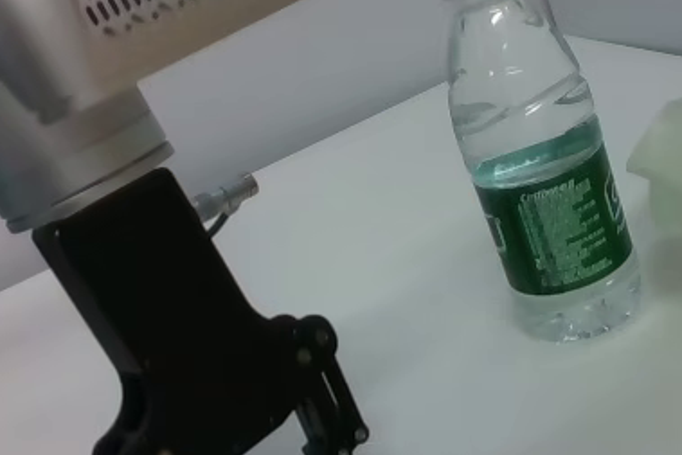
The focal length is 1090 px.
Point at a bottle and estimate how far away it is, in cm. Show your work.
Location: (524, 117)
Opposite edges: (462, 156), (594, 112)
Apparent size = sqrt((594 - 462)^2 + (156 - 112)^2) = 139 px
Physical size: about 5.7 cm
Depth = focal length * physical size / apparent size = 1090 * 5.7 / 139 = 44.7 cm
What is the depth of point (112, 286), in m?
0.322
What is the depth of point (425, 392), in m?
0.491
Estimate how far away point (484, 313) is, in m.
0.537
